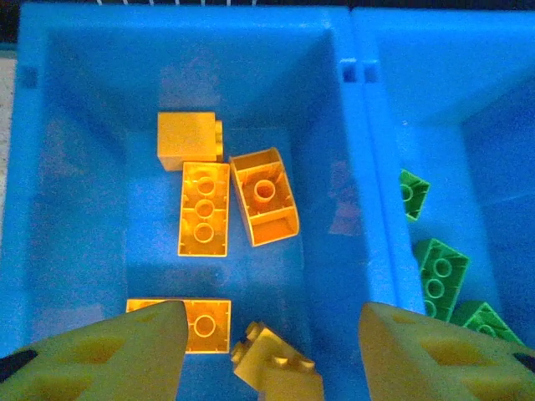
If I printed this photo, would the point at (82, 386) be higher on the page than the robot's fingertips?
No.
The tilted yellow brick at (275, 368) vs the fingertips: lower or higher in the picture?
In the picture, the tilted yellow brick at (275, 368) appears lower than the fingertips.
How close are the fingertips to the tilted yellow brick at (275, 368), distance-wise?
Estimated at 4.1 in.
